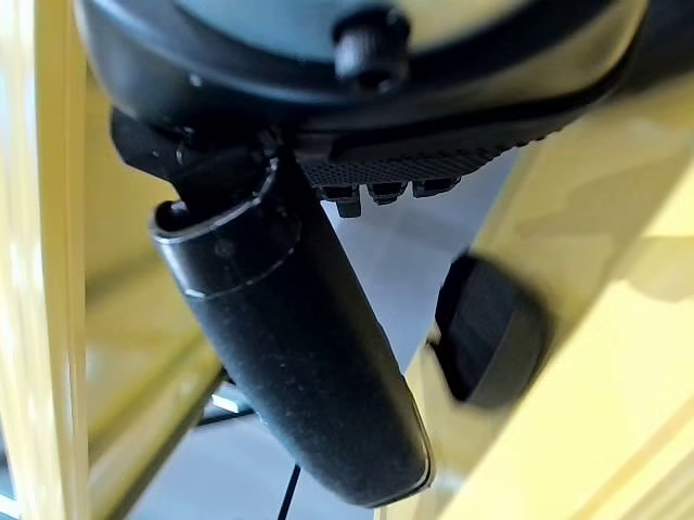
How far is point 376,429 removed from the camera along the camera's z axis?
0.243 ft

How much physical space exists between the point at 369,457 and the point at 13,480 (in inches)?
15.72

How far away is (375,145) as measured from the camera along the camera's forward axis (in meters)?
0.07

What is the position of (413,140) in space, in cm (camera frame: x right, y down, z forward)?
(1.3, -2.5, 6.3)

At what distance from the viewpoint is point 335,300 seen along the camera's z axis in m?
0.07

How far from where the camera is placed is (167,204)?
0.06 m

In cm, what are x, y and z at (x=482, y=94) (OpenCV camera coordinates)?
(2.3, -2.9, 5.4)

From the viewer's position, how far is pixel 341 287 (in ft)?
0.22

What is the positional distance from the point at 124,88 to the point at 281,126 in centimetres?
2.5

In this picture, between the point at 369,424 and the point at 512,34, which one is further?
the point at 369,424

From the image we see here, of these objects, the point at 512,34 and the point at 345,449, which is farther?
the point at 345,449

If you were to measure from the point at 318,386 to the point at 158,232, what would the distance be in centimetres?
4.2

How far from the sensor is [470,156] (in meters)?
0.07

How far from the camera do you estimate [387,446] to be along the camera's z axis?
0.08 meters

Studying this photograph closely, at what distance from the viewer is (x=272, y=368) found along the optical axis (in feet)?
0.21

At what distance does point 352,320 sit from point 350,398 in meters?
0.02

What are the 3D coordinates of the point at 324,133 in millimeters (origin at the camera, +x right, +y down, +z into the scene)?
(-4, -26, 61)

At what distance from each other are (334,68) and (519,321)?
31.5 cm

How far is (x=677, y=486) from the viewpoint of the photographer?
0.579 ft
